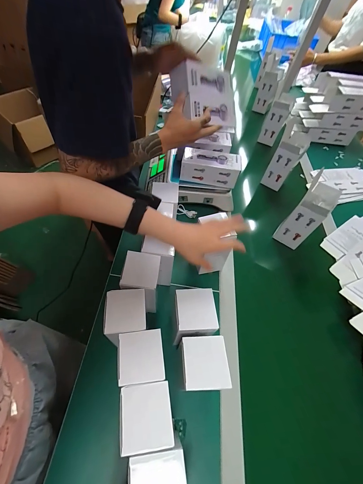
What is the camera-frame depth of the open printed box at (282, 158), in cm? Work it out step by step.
Edges: (297, 117), (266, 187)
Real size across the view ~ 26.6 cm
Apparent size = sqrt((297 - 266)**2 + (187 - 117)**2) = 77 px
Focal length ~ 220 px
Distance from the camera = focal length * real size / apparent size = 220 * 26.6 / 77 = 76.0 cm
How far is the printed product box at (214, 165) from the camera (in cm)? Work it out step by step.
Edges: (181, 164), (240, 173)
Real size across the view ~ 17.7 cm
Apparent size = sqrt((240 - 181)**2 + (173 - 164)**2) = 60 px
Distance from the camera = focal length * real size / apparent size = 220 * 17.7 / 60 = 64.9 cm
